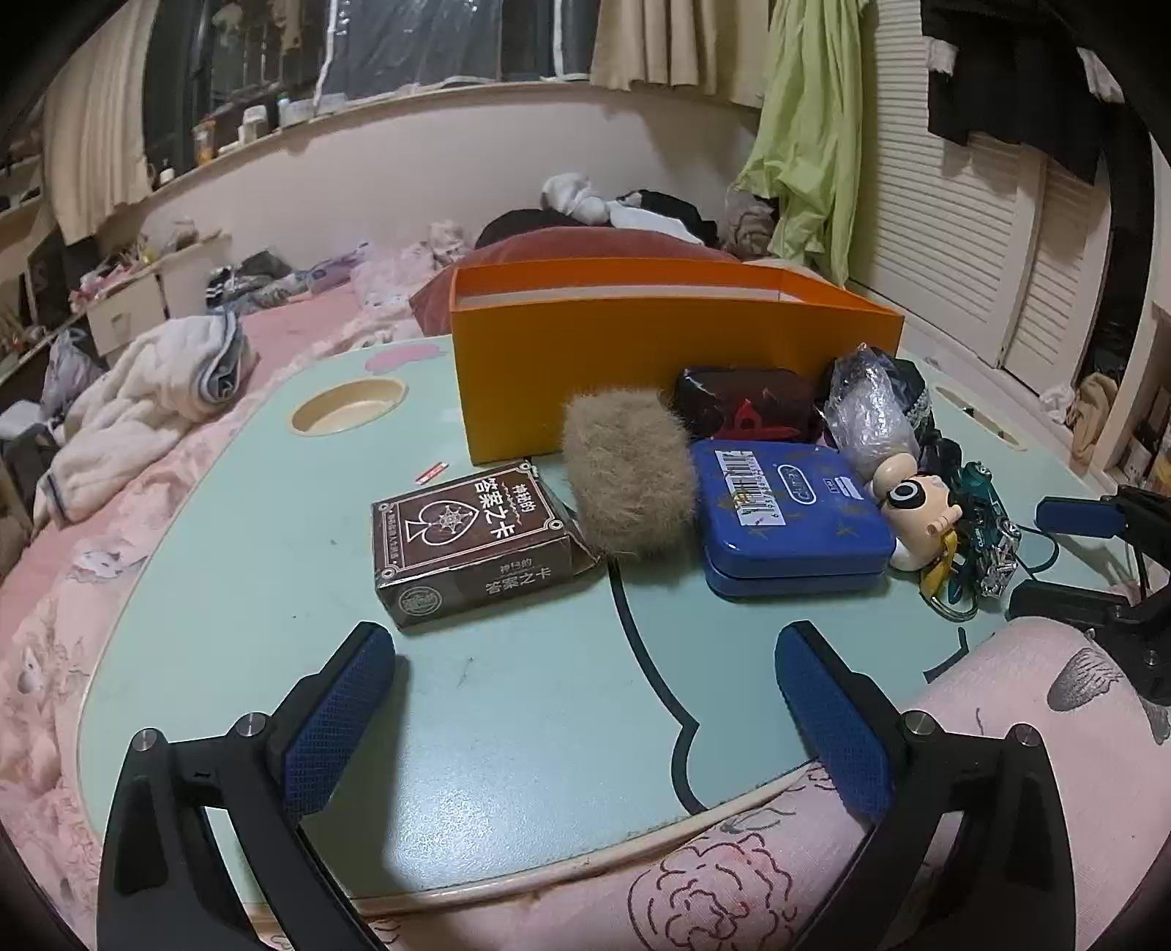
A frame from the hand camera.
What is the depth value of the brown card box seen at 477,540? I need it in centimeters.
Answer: about 11.9 centimeters
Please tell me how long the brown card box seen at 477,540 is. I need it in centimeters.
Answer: about 5.6 centimeters
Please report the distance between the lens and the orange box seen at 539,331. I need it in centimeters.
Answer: about 15.2 centimeters
